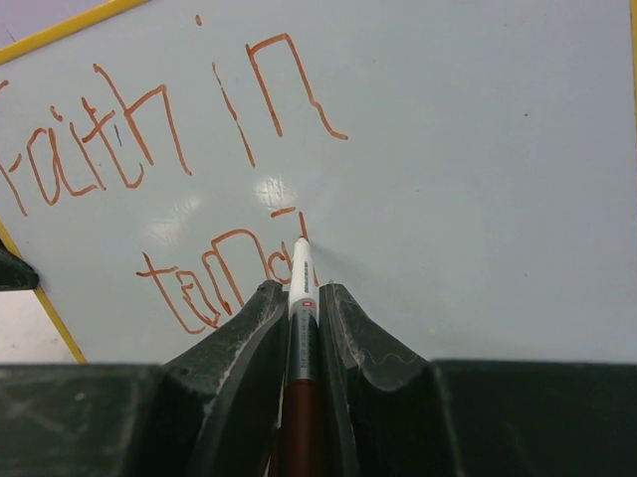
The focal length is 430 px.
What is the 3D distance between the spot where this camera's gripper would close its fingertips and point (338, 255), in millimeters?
95

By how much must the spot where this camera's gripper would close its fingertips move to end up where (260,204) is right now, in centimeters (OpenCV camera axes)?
(-2.6, -3.7, 8.4)

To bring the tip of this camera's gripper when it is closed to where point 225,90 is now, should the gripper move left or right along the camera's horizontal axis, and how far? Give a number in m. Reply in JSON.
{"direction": "left", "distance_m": 0.040}

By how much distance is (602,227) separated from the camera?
221 millimetres

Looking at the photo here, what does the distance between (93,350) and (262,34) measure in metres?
0.229

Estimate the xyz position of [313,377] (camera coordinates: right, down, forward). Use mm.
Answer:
(-1, 33, 102)

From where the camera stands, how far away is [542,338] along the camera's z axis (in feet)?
0.830

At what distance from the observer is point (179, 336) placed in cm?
27.5

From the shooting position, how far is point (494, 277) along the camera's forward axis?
0.240 m

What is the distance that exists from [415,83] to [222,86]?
9.2cm

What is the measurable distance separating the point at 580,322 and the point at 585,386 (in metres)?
0.253

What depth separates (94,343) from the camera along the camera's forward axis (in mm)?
284

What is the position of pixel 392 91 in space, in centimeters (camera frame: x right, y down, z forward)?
(3.5, -6.9, 20.3)

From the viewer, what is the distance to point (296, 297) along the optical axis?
0.130 metres

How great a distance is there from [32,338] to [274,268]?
1.290ft

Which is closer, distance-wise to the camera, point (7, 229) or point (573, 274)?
point (573, 274)

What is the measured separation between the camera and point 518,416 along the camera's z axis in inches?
1.20

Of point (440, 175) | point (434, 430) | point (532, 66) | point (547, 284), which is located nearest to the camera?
point (434, 430)

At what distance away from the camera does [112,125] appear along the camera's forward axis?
0.221 meters

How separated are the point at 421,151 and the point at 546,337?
13.6cm

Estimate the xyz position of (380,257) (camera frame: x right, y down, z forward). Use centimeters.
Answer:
(3.5, 1.1, 24.1)

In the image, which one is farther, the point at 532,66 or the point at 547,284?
the point at 547,284

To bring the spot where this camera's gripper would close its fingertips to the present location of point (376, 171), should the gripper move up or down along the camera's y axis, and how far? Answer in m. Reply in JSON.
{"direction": "up", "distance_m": 0.052}

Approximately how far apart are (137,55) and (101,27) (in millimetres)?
20

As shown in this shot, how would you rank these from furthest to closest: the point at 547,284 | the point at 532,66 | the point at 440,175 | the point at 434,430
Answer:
the point at 547,284 > the point at 440,175 > the point at 532,66 > the point at 434,430

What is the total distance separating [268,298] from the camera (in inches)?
4.74

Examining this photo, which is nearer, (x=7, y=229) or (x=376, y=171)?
(x=376, y=171)
